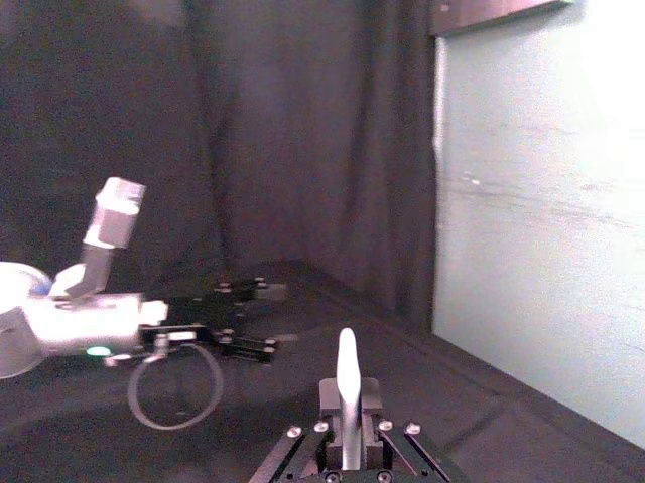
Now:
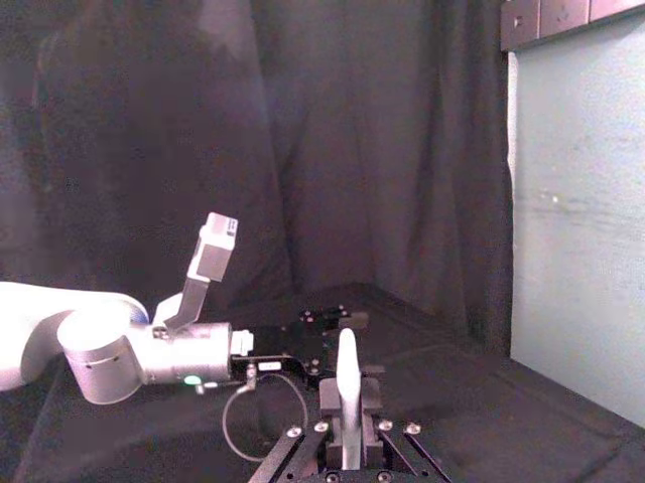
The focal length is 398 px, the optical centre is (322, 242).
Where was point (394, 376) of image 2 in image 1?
[315, 347]
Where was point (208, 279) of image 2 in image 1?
[112, 246]
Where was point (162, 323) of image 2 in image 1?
[64, 292]
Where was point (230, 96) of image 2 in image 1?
[155, 62]
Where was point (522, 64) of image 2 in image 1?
[449, 50]
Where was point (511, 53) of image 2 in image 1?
[439, 39]
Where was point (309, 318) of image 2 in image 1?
[226, 289]
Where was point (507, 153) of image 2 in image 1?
[433, 136]
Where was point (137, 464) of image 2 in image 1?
[40, 441]
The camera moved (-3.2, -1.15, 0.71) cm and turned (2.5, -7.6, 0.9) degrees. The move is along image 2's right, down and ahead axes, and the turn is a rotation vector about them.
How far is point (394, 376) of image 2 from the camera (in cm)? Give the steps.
In image 1: (315, 347)
Lens distortion: small
With the camera's turn undone = (315, 347) rotated by (-2.5, 7.6, -0.9) degrees = (370, 366)
Parallax in x = 370 - 394 = -24 px
Pixels from centre = 370 - 322 = 48 px
Depth = (focal length · move right - pixels from centre · move ahead) / parallax = (398 · (-3.2) - 48 · 0.71) / (-24) = (-1273.6 - 34.08) / (-24) = -1307.68 / (-24) = 54.5 cm
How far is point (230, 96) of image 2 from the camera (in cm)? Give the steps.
In image 1: (155, 62)
Lens distortion: small
With the camera's turn undone = (155, 62) rotated by (-2.5, 7.6, -0.9) degrees = (214, 92)
Parallax in x = 214 - 230 = -16 px
Pixels from centre = 214 - 322 = -108 px
Depth = (focal length · move right - pixels from centre · move ahead) / parallax = (398 · (-3.2) - (-108) · 0.71) / (-16) = (-1273.6 - (-76.68)) / (-16) = -1196.92 / (-16) = 74.8 cm
